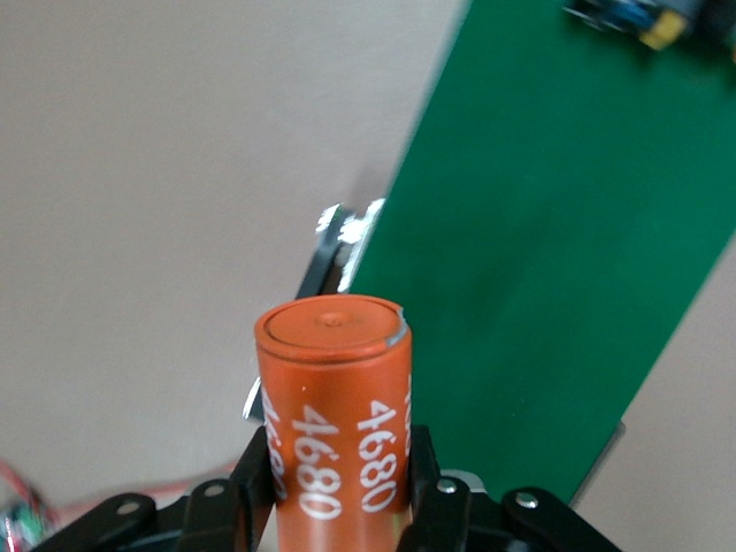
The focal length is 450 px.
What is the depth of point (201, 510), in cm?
10.6
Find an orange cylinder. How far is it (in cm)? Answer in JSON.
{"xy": [334, 403], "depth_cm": 11.5}
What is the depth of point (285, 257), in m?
0.286
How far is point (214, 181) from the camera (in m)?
0.279
